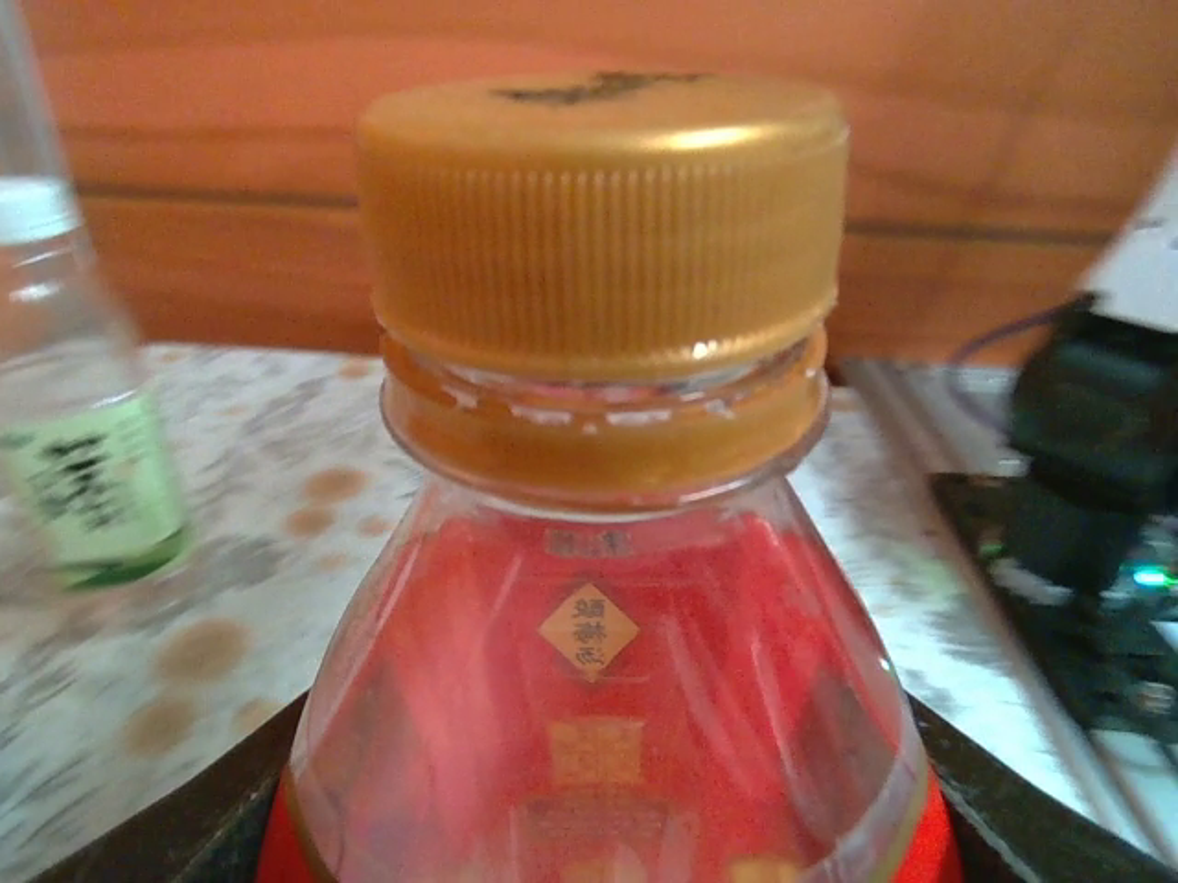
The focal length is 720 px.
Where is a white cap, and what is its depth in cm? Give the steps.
Location: (39, 210)
Opposite edges: (40, 177), (40, 240)
Size in pixels = 240 − 177 = 63 px
Physical size ≈ 2.5 cm
Distance = focal length × physical size ÷ size in pixels = 720 × 2.5 ÷ 63 = 28.6 cm
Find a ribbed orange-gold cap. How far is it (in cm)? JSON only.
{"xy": [582, 225], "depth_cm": 5.0}
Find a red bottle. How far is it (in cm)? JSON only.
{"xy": [608, 670], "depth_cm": 6.3}
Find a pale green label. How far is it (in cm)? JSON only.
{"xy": [92, 473], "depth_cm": 30.0}
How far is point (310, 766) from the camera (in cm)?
6.5
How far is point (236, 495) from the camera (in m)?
0.45
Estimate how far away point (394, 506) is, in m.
0.44
